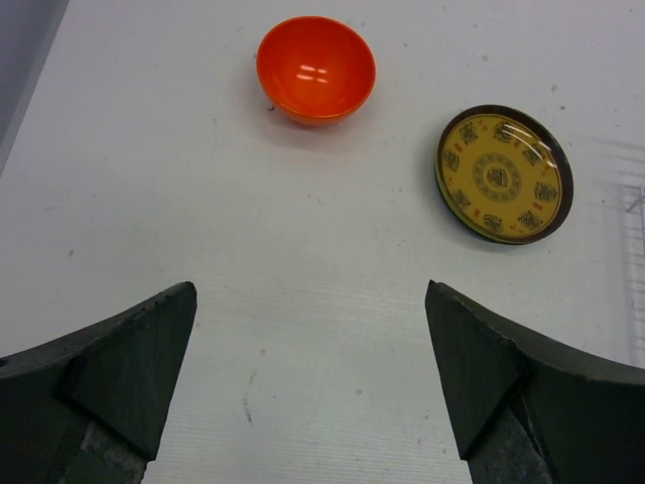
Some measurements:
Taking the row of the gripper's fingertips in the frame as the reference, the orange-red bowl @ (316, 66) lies above it.
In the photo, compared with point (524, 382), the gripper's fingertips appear higher.
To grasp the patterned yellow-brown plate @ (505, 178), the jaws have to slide right.
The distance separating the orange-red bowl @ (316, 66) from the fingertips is 12.7 inches.
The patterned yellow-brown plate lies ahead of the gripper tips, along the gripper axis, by 9.5 inches.
